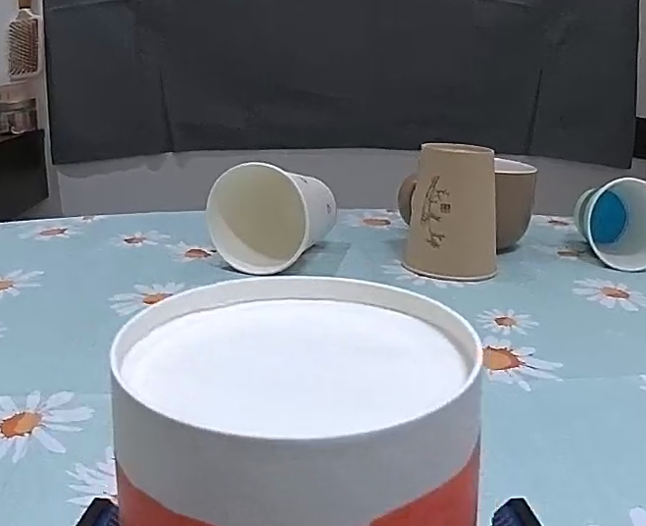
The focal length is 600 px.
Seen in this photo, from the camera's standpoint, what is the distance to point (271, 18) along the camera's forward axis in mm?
1033

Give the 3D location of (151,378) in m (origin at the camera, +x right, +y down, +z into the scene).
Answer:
(-0.022, 0.014, 0.074)

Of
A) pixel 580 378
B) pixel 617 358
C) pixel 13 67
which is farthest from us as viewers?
pixel 13 67

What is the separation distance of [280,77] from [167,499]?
1.065 m

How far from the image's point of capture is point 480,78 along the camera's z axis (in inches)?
43.03

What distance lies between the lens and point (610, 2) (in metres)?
1.066

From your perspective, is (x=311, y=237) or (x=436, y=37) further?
(x=436, y=37)

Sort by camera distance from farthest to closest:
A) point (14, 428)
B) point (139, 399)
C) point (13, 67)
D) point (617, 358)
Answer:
point (13, 67), point (617, 358), point (14, 428), point (139, 399)

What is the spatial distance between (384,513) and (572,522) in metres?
0.137

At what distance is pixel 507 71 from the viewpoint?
43.04 inches

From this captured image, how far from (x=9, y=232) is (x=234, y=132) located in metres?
0.606

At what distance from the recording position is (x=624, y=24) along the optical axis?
1082 mm

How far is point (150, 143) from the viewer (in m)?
1.082

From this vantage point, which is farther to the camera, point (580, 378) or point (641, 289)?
point (641, 289)

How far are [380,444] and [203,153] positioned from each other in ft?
3.540

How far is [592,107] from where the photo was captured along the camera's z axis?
1128 mm

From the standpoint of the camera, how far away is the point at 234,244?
412 millimetres

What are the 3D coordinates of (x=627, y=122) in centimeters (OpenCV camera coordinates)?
(64.1, -31.6, 114.2)

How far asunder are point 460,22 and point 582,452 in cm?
101.5

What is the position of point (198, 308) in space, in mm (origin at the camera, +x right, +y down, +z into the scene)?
(-20, 7, 96)

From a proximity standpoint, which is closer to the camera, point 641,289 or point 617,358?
point 617,358

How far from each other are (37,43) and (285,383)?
3.803 feet

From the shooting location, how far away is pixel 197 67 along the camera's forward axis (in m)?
1.048
